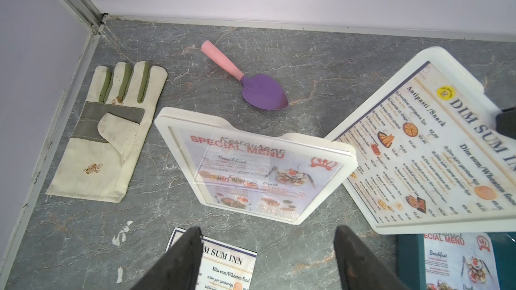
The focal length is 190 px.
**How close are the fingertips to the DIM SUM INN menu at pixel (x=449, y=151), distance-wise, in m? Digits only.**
0.216

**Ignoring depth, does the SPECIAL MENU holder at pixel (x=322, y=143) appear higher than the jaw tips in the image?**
yes

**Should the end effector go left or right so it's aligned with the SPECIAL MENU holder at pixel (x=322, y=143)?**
right

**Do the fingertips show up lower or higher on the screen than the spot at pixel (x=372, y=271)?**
higher

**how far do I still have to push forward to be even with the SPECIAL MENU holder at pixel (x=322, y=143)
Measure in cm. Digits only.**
6.8

